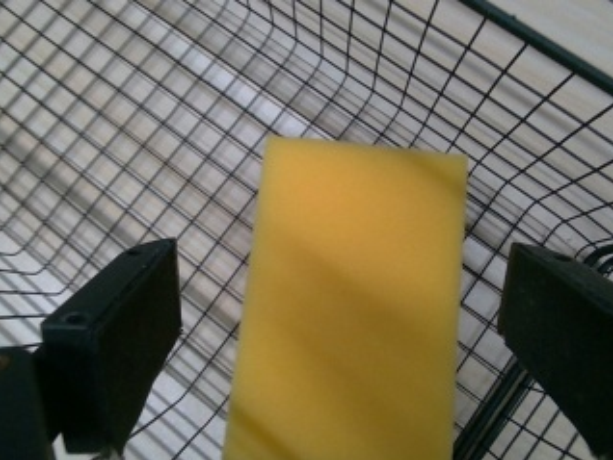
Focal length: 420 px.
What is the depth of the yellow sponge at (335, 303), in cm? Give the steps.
Actual size ≈ 6.5 cm
Endpoints: (245, 299), (455, 310)
Size in pixels = sqrt((455 - 245)^2 + (310 - 299)^2) = 210 px
Distance from the camera = focal length * actual size / size in pixels = 420 * 6.5 / 210 = 13.0 cm
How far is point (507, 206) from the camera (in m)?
0.169
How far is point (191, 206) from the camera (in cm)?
17.5
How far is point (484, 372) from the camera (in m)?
0.159
